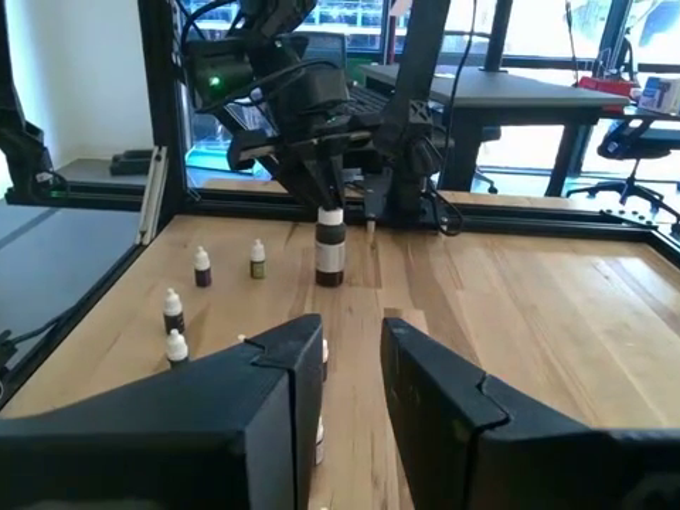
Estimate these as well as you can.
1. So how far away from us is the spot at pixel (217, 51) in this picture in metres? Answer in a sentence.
From where the picture was taken, the spot at pixel (217, 51) is about 0.48 metres away.
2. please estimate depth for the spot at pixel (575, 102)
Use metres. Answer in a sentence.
The picture puts the spot at pixel (575, 102) at a depth of 1.03 metres.
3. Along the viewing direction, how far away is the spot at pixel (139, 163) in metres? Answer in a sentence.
The estimated depth of the spot at pixel (139, 163) from the camera is 3.34 metres.
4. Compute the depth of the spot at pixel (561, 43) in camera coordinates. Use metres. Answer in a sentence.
The distance from the camera to the spot at pixel (561, 43) is 3.24 metres.
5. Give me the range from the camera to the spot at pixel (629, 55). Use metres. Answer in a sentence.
The distance between the lens and the spot at pixel (629, 55) is 3.07 metres.
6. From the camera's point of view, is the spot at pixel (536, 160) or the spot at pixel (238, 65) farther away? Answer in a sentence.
Of the spot at pixel (238, 65) and the spot at pixel (536, 160), the one farther from the camera is the spot at pixel (536, 160).
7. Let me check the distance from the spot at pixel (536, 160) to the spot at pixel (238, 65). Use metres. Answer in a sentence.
The direct distance between the spot at pixel (536, 160) and the spot at pixel (238, 65) works out to 3.25 metres.
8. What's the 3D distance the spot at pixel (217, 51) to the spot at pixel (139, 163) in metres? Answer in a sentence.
The distance of the spot at pixel (217, 51) from the spot at pixel (139, 163) is about 3.20 metres.
